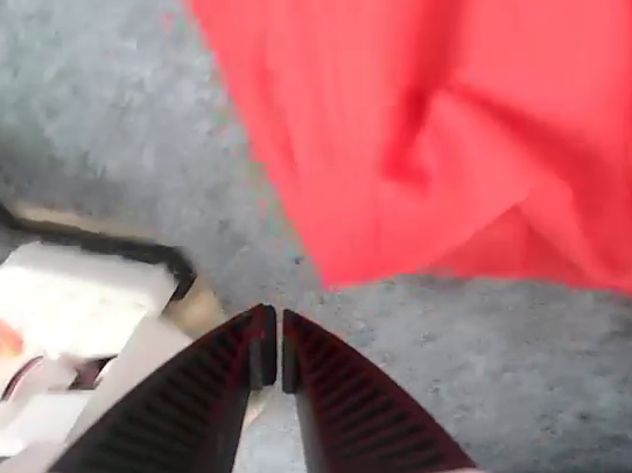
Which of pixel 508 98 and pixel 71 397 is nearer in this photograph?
pixel 508 98

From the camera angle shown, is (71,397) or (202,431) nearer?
(202,431)

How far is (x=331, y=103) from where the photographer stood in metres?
0.135

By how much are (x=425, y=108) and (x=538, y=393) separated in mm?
113

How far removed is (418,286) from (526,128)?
2.37 inches

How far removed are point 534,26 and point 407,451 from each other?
9.4cm

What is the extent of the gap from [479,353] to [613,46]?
0.338 feet

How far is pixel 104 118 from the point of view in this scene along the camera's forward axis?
15.1 centimetres

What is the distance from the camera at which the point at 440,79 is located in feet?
0.418

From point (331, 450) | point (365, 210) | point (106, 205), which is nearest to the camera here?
point (331, 450)

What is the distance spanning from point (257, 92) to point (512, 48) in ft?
0.206

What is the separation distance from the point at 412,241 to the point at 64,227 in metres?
0.117

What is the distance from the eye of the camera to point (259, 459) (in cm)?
24.0

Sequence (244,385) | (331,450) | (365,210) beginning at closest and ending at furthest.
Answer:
(331,450), (244,385), (365,210)

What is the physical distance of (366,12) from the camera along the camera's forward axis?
4.75 inches

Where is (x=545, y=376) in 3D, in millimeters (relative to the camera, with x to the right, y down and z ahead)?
(77, 48, 179)

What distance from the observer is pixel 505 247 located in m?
0.150

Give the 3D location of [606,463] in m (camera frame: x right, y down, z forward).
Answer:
(0.110, 0.085, 0.198)

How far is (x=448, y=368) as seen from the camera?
0.185 m

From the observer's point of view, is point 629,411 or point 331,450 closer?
point 331,450

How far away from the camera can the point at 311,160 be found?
14.5 centimetres

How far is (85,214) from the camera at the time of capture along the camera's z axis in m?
0.174

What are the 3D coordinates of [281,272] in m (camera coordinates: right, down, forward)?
(-0.011, 0.012, 0.173)
